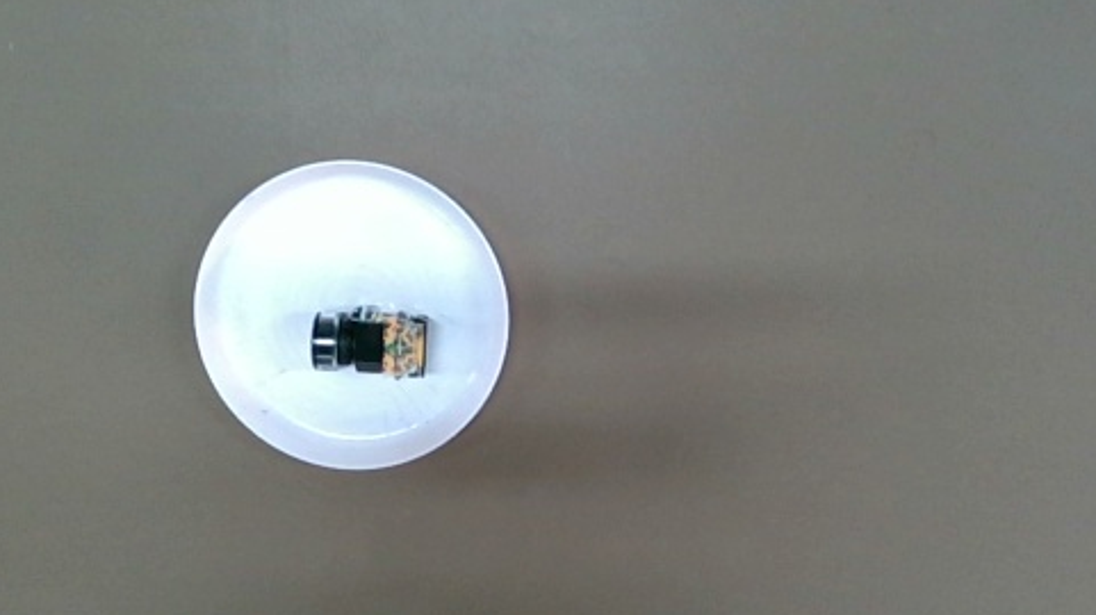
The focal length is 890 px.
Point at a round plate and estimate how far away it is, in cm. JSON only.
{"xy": [333, 235], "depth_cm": 52.2}
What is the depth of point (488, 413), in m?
0.548
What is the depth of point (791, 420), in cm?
54.5
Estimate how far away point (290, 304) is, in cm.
53.2
